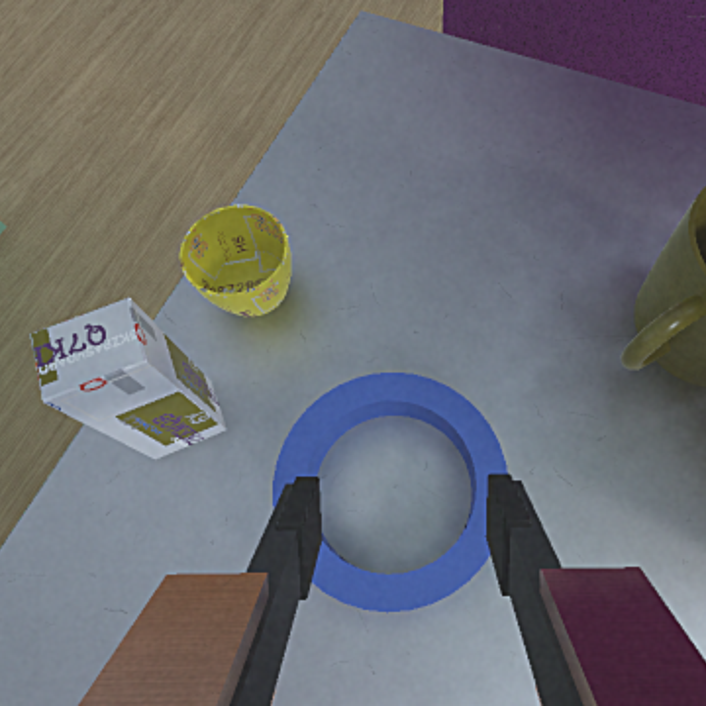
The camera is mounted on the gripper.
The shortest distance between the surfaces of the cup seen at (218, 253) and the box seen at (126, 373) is 3.2 centimeters.
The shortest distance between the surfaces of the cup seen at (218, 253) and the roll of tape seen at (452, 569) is 6.0 centimeters.
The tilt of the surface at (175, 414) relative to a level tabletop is 90°.
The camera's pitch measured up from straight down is 24°.
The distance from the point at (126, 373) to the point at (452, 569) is 14.9 centimeters.
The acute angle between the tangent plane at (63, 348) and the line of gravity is 90°.
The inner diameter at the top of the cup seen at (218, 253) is 5.1 centimeters.
